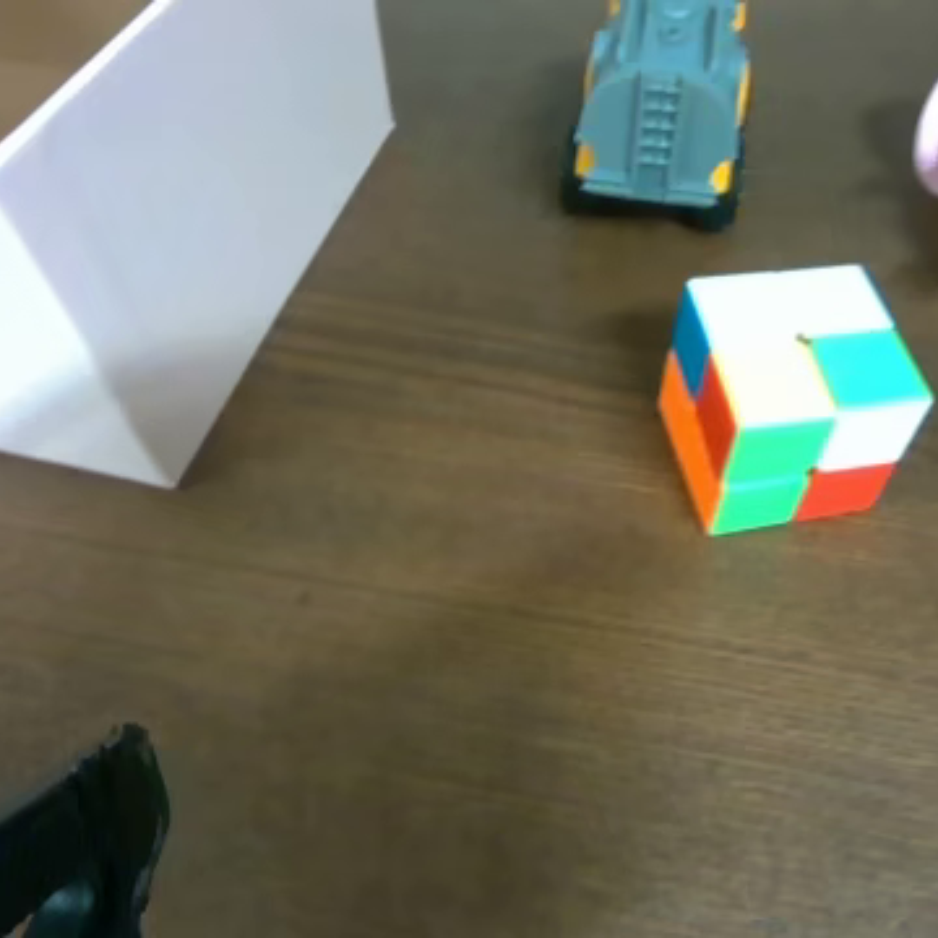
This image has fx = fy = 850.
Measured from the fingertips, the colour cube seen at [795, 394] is 13.1 cm away.
